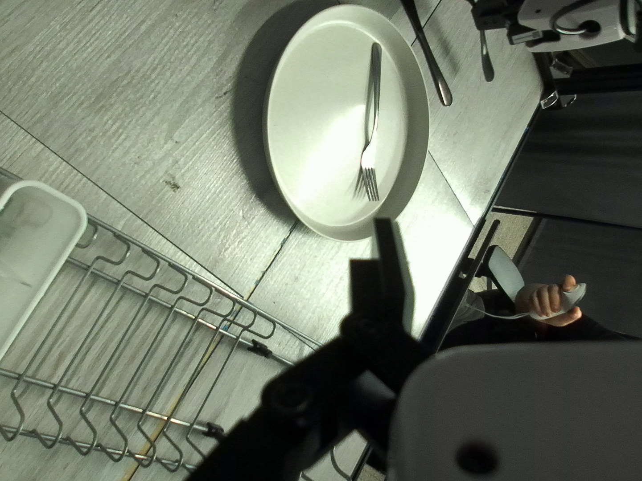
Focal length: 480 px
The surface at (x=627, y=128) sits 1.293 m from the camera.
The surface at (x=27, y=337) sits 0.368 m from the camera.
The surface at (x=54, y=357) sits 0.382 m from the camera.
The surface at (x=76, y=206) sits 0.274 m from the camera.
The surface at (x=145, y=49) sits 0.394 m from the camera.
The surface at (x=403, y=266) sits 0.120 m from the camera.
